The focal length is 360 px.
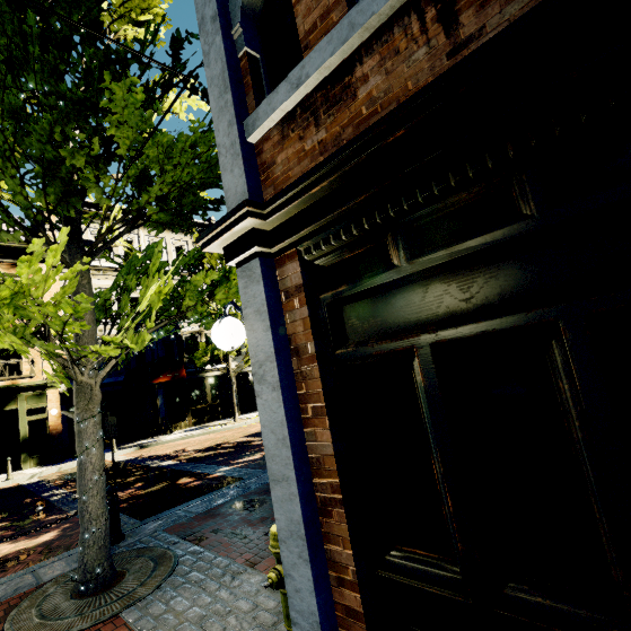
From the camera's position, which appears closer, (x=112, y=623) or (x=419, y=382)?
(x=419, y=382)

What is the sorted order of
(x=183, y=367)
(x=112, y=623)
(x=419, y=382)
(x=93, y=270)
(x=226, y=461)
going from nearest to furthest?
(x=419, y=382) < (x=112, y=623) < (x=226, y=461) < (x=183, y=367) < (x=93, y=270)

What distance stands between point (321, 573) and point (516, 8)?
3.37 metres

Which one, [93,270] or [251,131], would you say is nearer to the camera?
[251,131]

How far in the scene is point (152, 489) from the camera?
927 centimetres

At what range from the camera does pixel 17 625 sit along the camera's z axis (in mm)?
3798

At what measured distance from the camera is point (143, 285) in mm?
4016

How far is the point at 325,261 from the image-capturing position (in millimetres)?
2683

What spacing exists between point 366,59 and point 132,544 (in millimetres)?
6899

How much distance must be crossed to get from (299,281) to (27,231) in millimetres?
4609

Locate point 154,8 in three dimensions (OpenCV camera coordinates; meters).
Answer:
(-3.06, -5.79, 6.73)

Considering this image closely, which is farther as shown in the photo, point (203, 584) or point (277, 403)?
point (203, 584)

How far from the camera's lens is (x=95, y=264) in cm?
2036

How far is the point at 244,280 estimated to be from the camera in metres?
2.85

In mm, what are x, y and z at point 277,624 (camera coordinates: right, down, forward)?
(-348, 2770, 3206)

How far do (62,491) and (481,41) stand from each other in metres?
14.3

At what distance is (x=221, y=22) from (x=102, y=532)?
5.77 meters

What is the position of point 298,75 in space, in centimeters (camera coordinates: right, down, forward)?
(-12, -167, 252)

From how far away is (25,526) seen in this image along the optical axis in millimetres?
7864

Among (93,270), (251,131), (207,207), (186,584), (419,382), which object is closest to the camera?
(419,382)

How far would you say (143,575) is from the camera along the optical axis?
14.7 feet

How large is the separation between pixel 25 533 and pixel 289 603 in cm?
479

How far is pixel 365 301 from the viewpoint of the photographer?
2.52m
